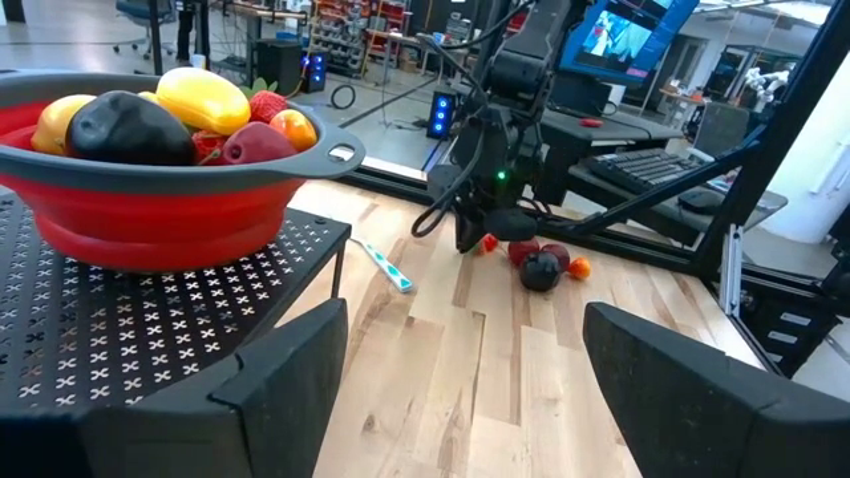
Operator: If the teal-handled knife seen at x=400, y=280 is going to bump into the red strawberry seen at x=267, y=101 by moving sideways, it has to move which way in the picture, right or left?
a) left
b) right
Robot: a)
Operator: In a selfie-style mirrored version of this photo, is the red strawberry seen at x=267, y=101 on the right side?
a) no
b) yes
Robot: b)
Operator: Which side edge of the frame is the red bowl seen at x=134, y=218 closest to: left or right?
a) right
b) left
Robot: b)
